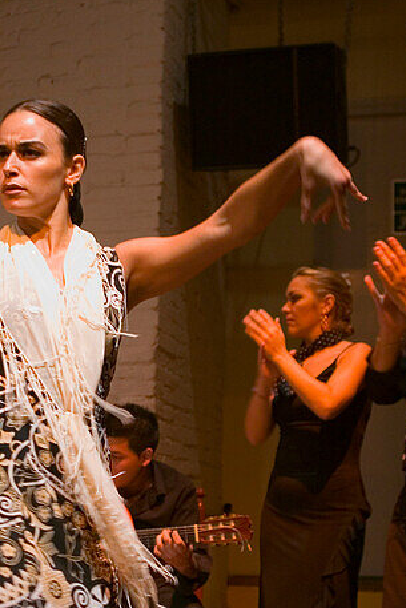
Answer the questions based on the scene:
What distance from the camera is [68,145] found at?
2.40 meters

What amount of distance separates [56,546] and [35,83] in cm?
385

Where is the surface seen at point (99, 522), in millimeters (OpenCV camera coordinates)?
(-189, 398, 2165)

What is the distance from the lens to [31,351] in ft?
7.27

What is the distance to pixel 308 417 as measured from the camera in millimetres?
3885

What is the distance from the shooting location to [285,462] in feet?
12.9

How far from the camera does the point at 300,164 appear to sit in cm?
227

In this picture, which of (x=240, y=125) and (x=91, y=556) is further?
(x=240, y=125)

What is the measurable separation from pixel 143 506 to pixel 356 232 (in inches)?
107

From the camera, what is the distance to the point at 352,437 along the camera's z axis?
12.8ft

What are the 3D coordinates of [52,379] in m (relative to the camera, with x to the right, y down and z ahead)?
(-0.28, 0.14, 2.21)

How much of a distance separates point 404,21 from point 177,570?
374 cm

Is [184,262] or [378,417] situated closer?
[184,262]

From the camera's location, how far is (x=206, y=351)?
20.2 ft

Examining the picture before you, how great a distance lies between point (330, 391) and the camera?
12.3ft

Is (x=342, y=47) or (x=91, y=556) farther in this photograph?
(x=342, y=47)

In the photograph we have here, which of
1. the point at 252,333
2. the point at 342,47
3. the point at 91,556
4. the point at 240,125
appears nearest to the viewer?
the point at 91,556

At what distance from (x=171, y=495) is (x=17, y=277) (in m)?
2.19

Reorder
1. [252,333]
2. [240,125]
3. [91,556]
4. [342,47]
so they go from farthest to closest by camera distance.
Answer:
[342,47] > [240,125] > [252,333] > [91,556]

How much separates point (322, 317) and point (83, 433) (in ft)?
6.40

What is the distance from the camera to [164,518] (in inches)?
168

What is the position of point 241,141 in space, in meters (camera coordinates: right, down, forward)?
(0.17, -0.72, 5.52)

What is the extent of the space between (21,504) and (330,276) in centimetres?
212
